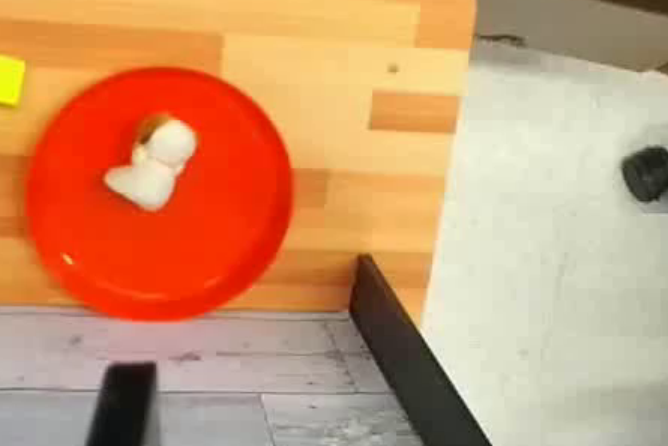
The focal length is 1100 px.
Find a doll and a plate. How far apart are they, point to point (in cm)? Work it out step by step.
Doll: pixel (155, 162), depth ≈ 72.4 cm
Plate: pixel (225, 241), depth ≈ 78.2 cm
Difference across the image ≈ 6.6 cm
Depth difference = 78.2 − 72.4 = 5.8 cm
Distance = √(difference across the image² + depth difference²) = √(6.6² + 5.8²) = 8.8 cm
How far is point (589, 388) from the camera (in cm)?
150.1
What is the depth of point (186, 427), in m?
0.677
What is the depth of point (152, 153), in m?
0.724
